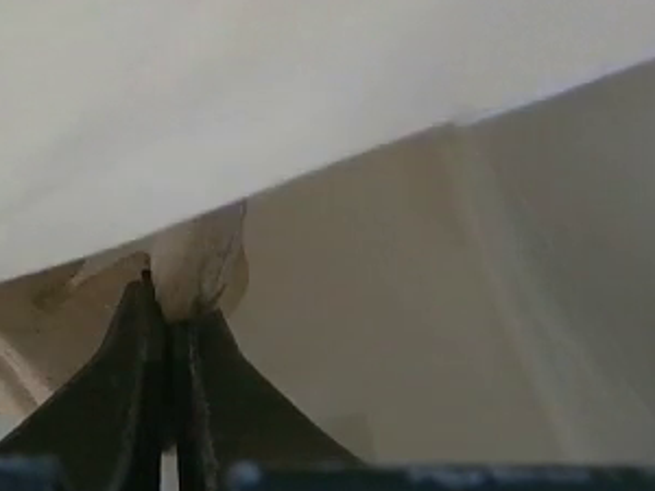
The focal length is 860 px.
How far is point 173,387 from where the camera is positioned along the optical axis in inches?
3.77

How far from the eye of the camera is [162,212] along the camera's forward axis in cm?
7.7

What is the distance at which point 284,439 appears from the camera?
0.082 m

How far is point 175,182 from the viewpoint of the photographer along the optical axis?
0.079m

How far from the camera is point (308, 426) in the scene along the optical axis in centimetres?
8.8

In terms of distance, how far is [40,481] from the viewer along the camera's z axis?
0.113 feet
